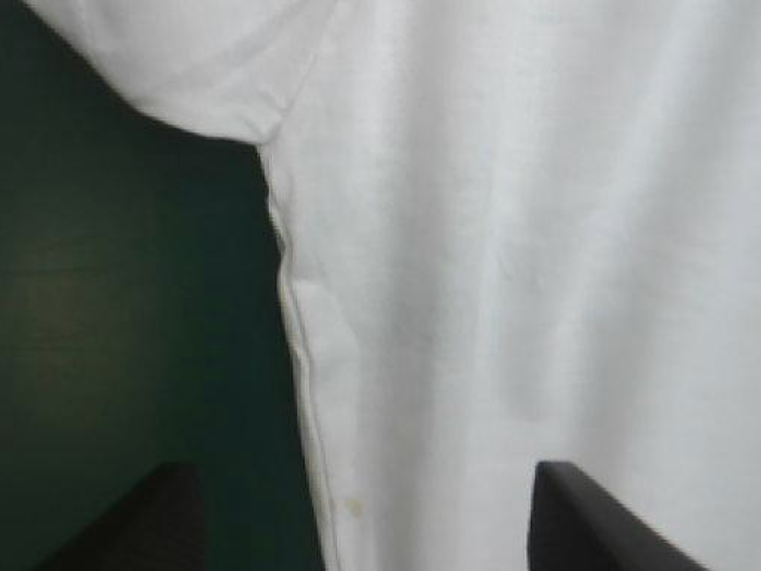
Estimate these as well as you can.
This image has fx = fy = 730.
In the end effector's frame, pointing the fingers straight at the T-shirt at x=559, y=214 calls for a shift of 5 cm to the right and 3 cm up.
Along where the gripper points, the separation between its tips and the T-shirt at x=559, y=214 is 8 cm.
